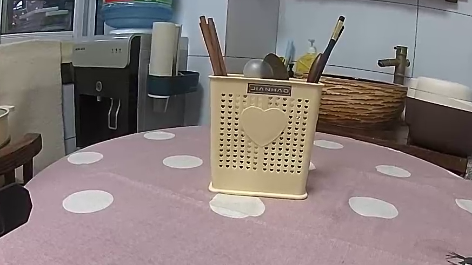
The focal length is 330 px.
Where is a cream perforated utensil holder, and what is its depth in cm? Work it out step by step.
Pixel: (264, 121)
Edge pixels: (211, 132), (313, 140)
Size in the image = √((313 - 211)² + (140 - 132)²) = 102 px
True size ≈ 13.0 cm
Depth = focal length · true size / size in the image = 330 · 13.0 / 102 = 42.1 cm
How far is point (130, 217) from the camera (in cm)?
36.2
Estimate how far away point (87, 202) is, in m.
0.39
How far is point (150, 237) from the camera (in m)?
0.33
